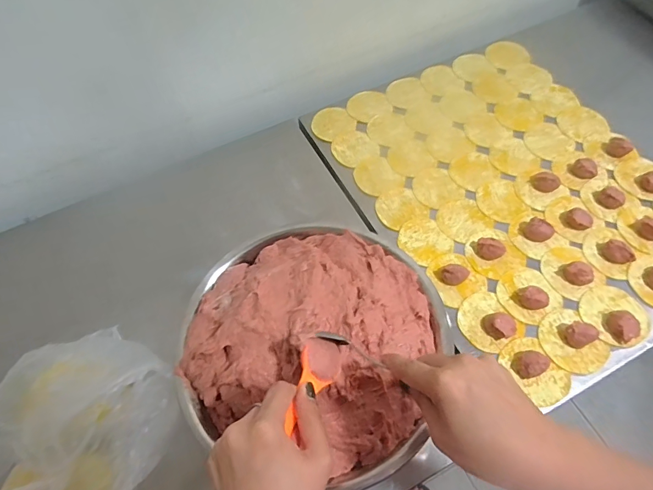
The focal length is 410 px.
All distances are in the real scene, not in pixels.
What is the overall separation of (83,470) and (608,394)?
1.380 metres

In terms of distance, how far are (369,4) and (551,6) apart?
52.1 cm

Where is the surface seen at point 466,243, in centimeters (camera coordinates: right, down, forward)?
(21.0, -0.2, 62.0)

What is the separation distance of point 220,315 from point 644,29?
101.9 centimetres

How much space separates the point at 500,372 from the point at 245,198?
0.537 metres

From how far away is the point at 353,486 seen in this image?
385 millimetres

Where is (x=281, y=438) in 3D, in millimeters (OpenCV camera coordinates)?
(-31, 131, 279)

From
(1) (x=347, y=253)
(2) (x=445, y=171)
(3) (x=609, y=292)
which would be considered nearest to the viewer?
(1) (x=347, y=253)

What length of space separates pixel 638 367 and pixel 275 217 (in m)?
1.267

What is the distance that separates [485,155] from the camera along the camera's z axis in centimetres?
70.2

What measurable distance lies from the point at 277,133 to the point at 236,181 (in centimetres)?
11.9

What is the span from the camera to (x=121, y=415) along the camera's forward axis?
45.5 cm

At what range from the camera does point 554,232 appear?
24.07 inches

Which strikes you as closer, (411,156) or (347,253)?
(347,253)

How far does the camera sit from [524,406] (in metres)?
0.271

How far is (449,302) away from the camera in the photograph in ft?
1.877

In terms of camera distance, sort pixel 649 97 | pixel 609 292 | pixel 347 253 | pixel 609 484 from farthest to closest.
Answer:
1. pixel 649 97
2. pixel 609 292
3. pixel 347 253
4. pixel 609 484

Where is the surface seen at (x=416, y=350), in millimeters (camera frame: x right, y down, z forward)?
(92, 108, 421)

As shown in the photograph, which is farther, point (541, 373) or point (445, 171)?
point (445, 171)

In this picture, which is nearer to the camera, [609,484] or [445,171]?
[609,484]

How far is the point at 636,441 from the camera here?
3.899ft

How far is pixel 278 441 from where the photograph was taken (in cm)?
27.8

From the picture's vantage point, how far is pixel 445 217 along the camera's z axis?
0.645 metres
